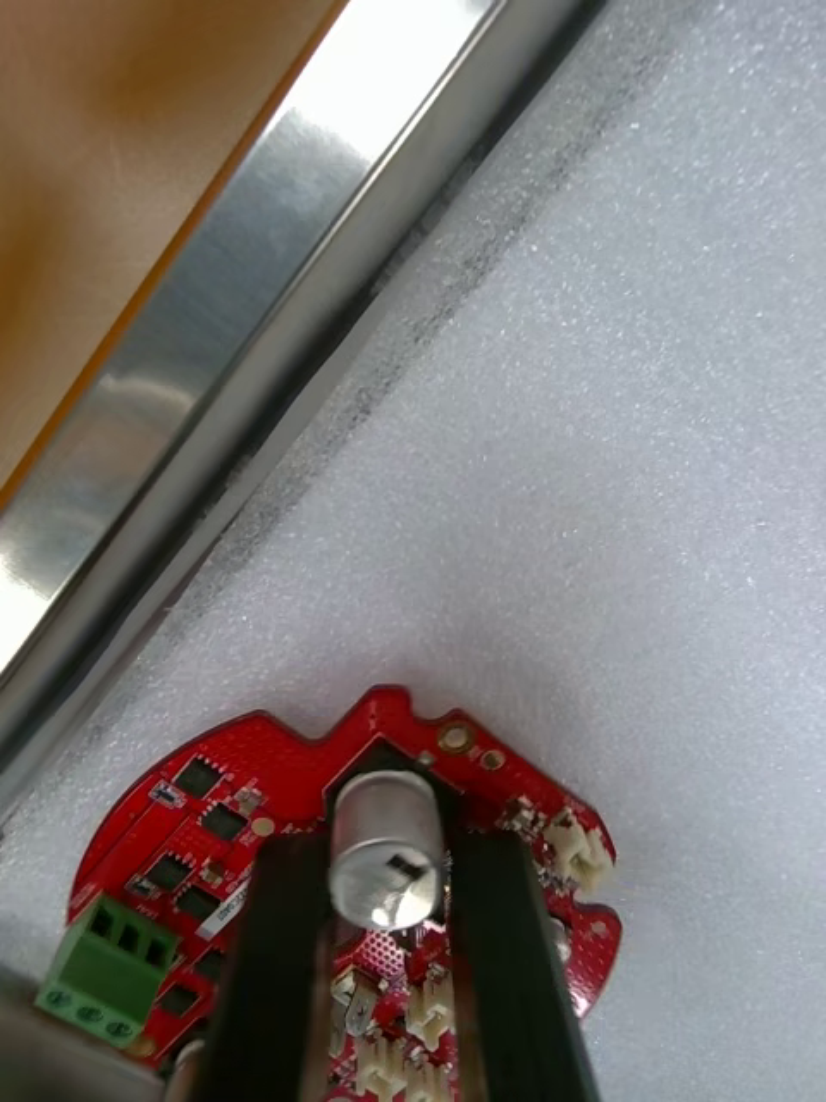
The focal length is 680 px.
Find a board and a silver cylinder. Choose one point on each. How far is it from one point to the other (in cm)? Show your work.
Board: at (198, 811), depth ≈ 10.8 cm
Silver cylinder: at (384, 848), depth ≈ 8.9 cm
Difference in the image plane ≈ 3.0 cm
Depth difference = 10.8 - 8.9 = 1.9 cm
Straight-line distance = √(difference in the image plane² + depth difference²) = √(3.0² + 1.9²) = 3.6 cm
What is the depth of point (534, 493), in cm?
10.2
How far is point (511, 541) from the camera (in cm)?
10.5
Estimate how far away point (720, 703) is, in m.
0.114
